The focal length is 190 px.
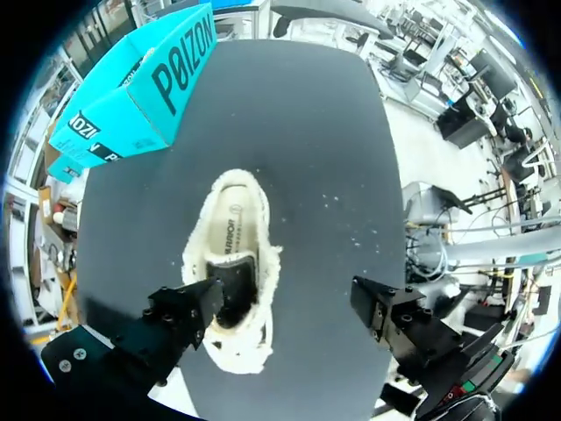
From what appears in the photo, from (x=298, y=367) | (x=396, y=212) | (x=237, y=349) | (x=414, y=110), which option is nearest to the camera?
(x=237, y=349)

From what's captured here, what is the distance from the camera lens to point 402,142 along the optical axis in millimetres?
1279

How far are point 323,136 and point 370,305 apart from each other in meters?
0.287

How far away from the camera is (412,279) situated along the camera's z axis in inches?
32.96

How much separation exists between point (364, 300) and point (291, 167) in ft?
0.751

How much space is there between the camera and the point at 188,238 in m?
0.237

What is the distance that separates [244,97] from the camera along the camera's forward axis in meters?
0.293

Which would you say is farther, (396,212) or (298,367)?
(396,212)

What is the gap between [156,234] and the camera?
0.754 ft

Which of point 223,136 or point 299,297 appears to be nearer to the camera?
point 299,297

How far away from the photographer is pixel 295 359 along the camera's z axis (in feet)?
0.730

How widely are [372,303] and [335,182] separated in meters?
0.231

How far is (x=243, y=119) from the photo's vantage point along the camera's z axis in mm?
283

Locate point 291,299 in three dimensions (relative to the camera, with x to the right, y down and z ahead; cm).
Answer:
(0.8, 11.7, 24.1)

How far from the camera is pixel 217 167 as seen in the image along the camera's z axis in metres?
0.261

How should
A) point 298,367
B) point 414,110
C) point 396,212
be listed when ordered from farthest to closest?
point 414,110
point 396,212
point 298,367

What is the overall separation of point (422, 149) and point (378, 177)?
161.5cm

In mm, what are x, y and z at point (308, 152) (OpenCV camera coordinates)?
(38, -102, 286)

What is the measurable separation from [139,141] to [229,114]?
0.545 ft

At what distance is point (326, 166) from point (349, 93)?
0.219 meters

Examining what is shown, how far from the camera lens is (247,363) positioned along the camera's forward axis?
0.172 meters

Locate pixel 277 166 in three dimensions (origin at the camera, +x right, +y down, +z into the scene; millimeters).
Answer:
(-12, -75, 274)
